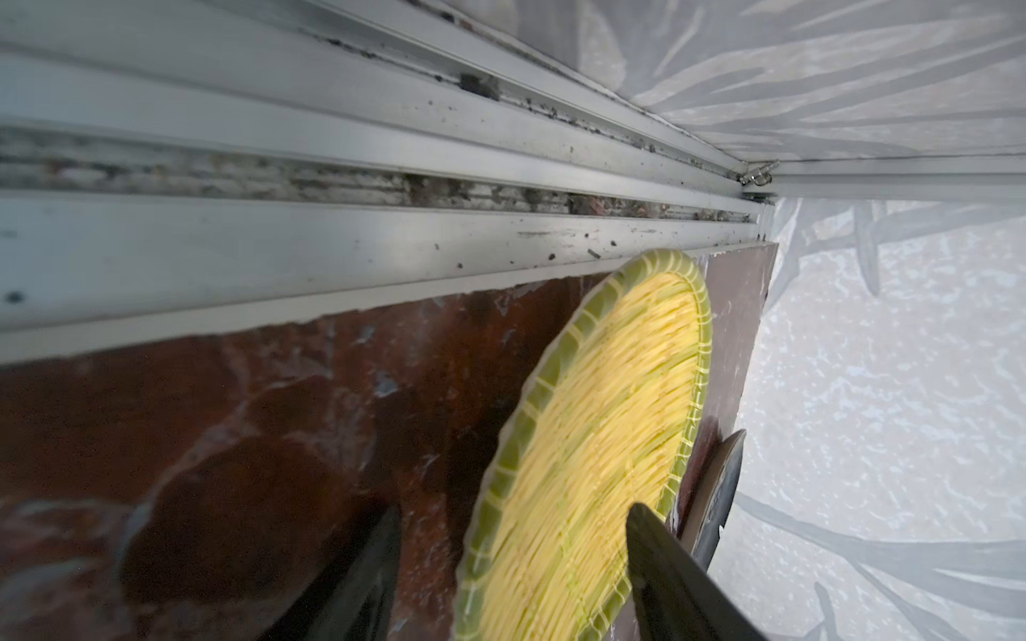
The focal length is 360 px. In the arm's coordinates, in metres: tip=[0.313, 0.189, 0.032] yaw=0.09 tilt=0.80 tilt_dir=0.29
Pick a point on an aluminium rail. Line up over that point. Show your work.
Aluminium rail: pixel (332, 249)
Going straight down, the gripper lands at: (450, 477)
Gap right in the picture ≈ -0.019 m
Gap up in the picture ≈ 0.065 m
Picture right, in the arm's axes = (cos(yaw), sin(yaw)) = (cos(0.09), sin(0.09)) = (0.996, 0.090)
Picture up, in the arm's axes = (-sin(yaw), cos(yaw)) = (-0.090, 0.996)
Move = gap right × picture right + gap up × picture up = -0.019 × (0.996, 0.090) + 0.065 × (-0.090, 0.996) = (-0.025, 0.063) m
Target = tip + move = (0.313, 0.189) + (-0.025, 0.063) = (0.288, 0.252) m
Length of the move = √((-0.025)² + 0.063²) = 0.068 m
Lined up before moving (within 0.02 m)? 0.068 ≥ 0.02, so no
